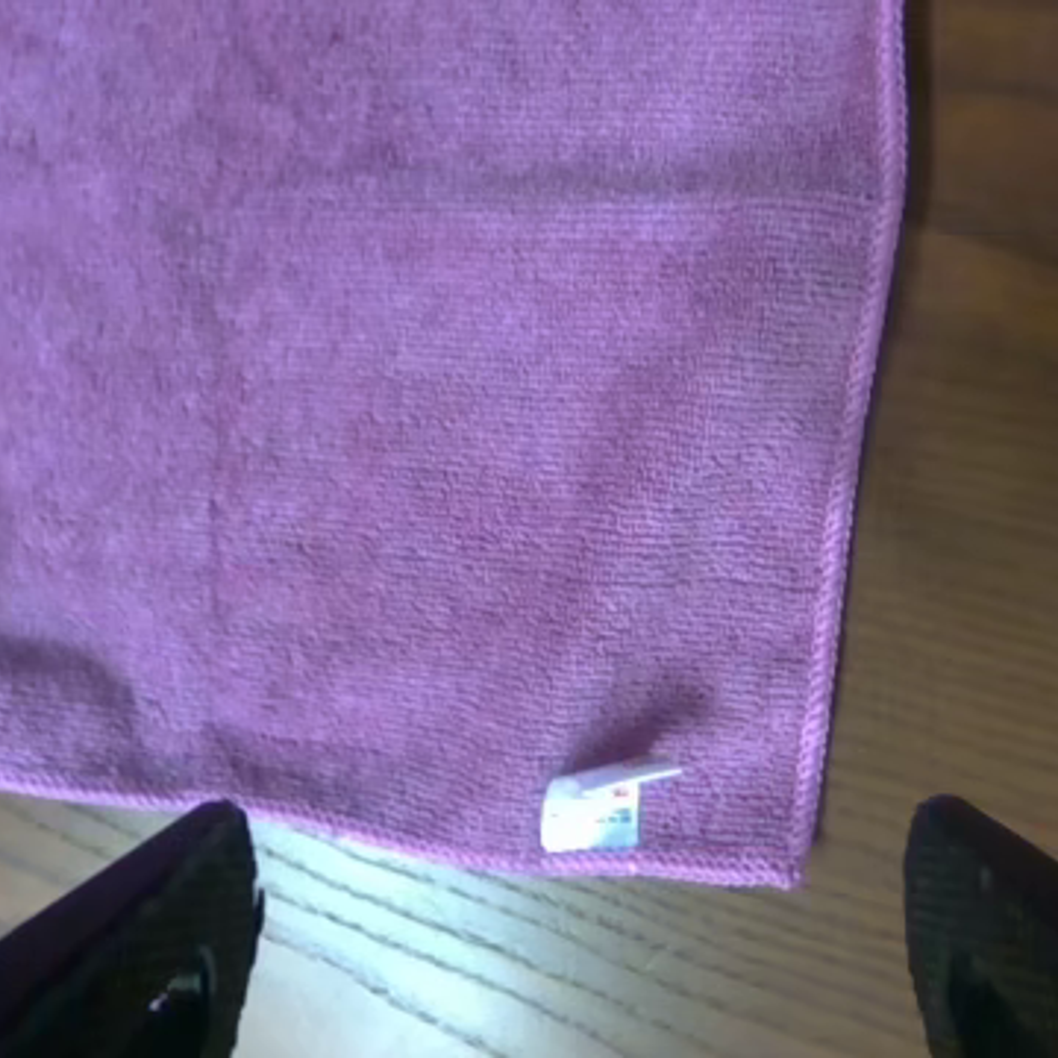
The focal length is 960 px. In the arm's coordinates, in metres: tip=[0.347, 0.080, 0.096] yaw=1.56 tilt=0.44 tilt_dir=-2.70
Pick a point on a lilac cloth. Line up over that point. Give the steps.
Lilac cloth: pixel (265, 398)
Spot straight below the gripper: (669, 677)
Offset right in the image: about -0.090 m
Offset up in the image: about 0.059 m
Image right, in the arm's axes = (cos(yaw), sin(yaw)) = (cos(1.56), sin(1.56)) = (0.011, 1.000)
Image up, in the arm's axes = (-sin(yaw), cos(yaw)) = (-1.000, 0.011)
Move = offset right * image right + offset up * image up = -0.090 * (0.011, 1.000) + 0.059 * (-1.000, 0.011) = (-0.060, -0.089) m
Target = tip + move = (0.347, 0.080) + (-0.060, -0.089) = (0.287, -0.009) m
Distance to move = sqrt((-0.060)^2 + (-0.089)^2) = 0.107 m
Lined up before moving (within 0.02 m)? 0.107 >= 0.02, so no
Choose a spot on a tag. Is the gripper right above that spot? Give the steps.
Tag: pixel (592, 797)
Spot straight below the gripper: (669, 677)
Offset right in the image: about -0.015 m
Offset up in the image: about -0.025 m
Image right, in the arm's axes = (cos(yaw), sin(yaw)) = (cos(1.56), sin(1.56)) = (0.011, 1.000)
Image up, in the arm's axes = (-sin(yaw), cos(yaw)) = (-1.000, 0.011)
Move = offset right * image right + offset up * image up = -0.015 * (0.011, 1.000) + (-0.025) * (-1.000, 0.011) = (0.025, -0.015) m
Target = tip + move = (0.347, 0.080) + (0.025, -0.015) = (0.372, 0.065) m
Distance to move = sqrt(0.025^2 + (-0.015)^2) = 0.029 m
Lined up (within 0.02 m)? 0.029 >= 0.02, so no
